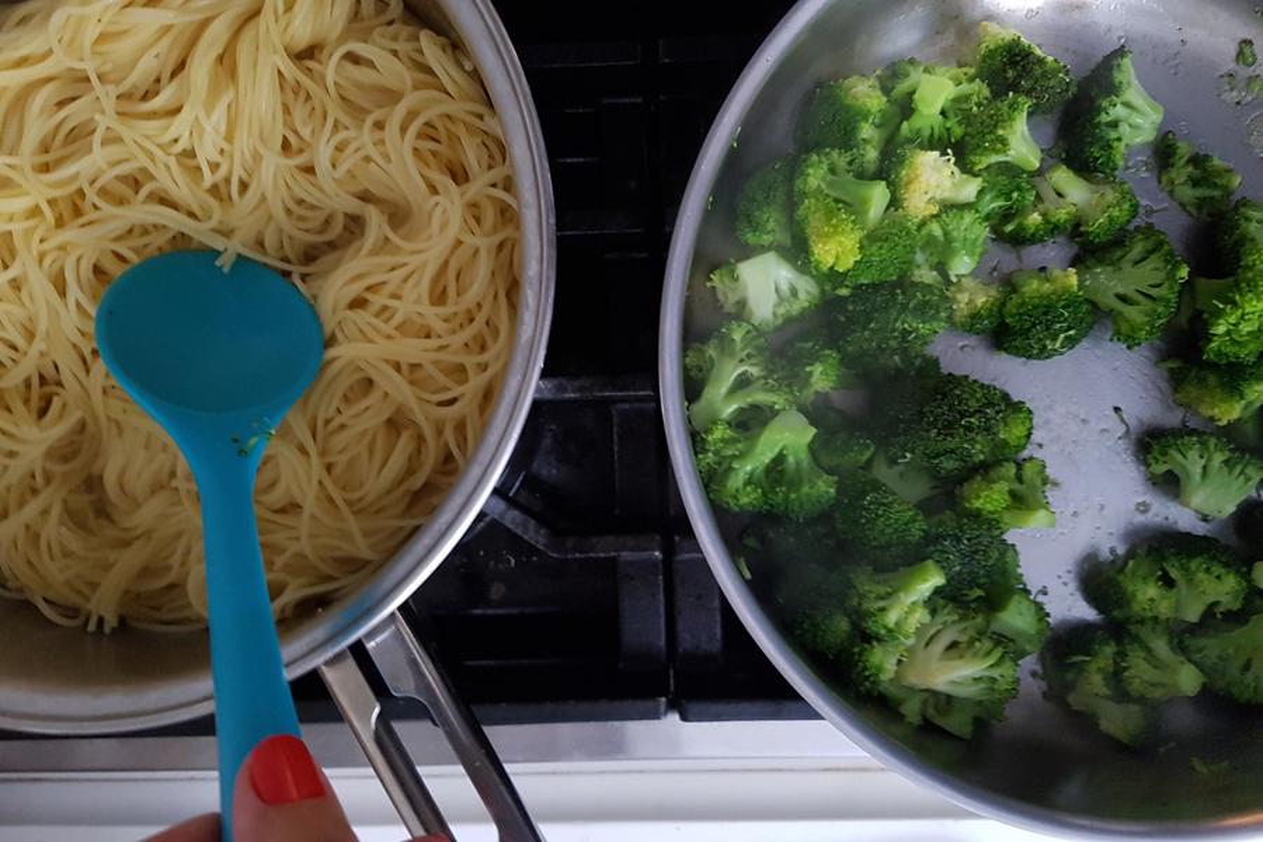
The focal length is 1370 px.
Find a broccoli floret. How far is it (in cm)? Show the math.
Location: (1169, 581)
Edge pixels: (1086, 592), (1244, 573)
Apparent size = sqrt((1244 - 1086)^2 + (592 - 573)^2) = 159 px
True size ≈ 5.2 cm
Distance = focal length * true size / apparent size = 1370 * 5.2 / 159 = 44.8 cm
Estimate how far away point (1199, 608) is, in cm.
45.1
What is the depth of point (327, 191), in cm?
43.7
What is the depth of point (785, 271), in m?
0.443
